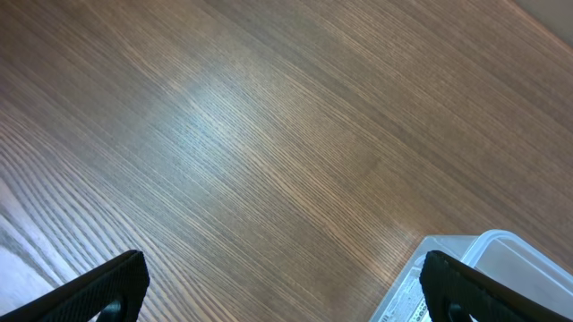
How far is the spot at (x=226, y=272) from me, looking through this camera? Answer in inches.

That's 11 in.

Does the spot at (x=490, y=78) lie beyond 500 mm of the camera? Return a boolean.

False

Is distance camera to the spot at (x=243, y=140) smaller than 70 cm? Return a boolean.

True

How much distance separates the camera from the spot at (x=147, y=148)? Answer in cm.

Its depth is about 31 cm.

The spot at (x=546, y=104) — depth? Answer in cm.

About 35 cm from the camera.

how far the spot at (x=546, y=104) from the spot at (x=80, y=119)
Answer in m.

About 0.54 m apart.

